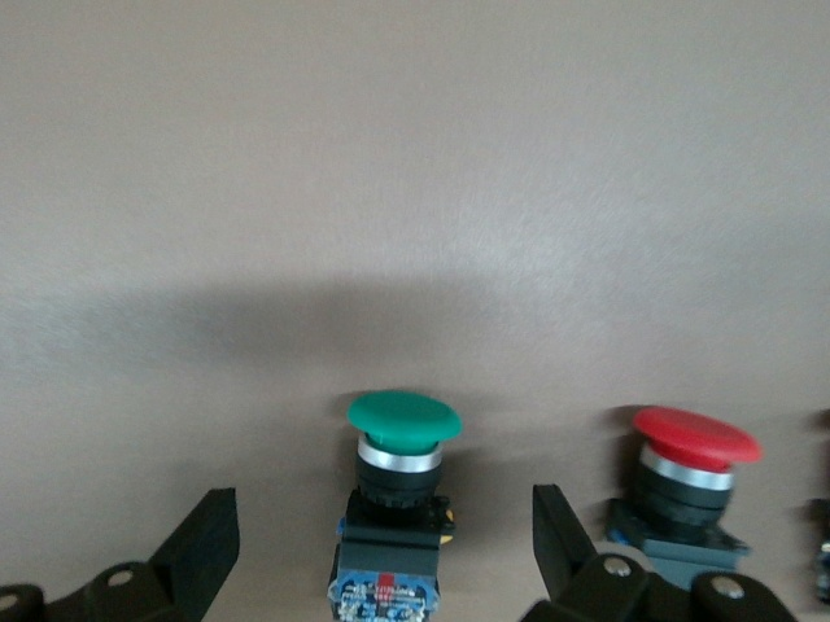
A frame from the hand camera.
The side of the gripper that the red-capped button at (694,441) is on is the right.
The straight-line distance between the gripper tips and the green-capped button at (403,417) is 1.0 in.
